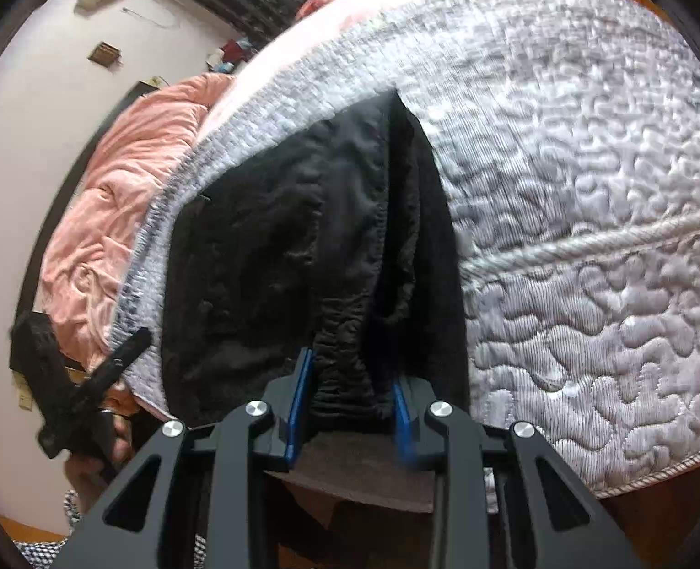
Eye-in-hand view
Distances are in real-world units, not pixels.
Q: How far is it from the spot at (417, 402) over to the spot at (161, 262)? Roughly is fine.
A: ~634 mm.
Q: Which has the lower depth value, the spot at (512, 366) or the spot at (439, 167)?
A: The spot at (512, 366).
Q: Estimate how far from the lens the spot at (315, 474) is. Roughly is fine.
A: ~182 mm.
Q: What is the distance between the camera and the spot at (161, 262)? Roughly is fine.
A: ~528 mm.
Q: Which is nearer to the camera, would you say: the spot at (405, 80) or the spot at (417, 402)?
A: The spot at (417, 402).
Q: i need the depth for the spot at (488, 374)
Roughly is fine.
A: ~138 mm.
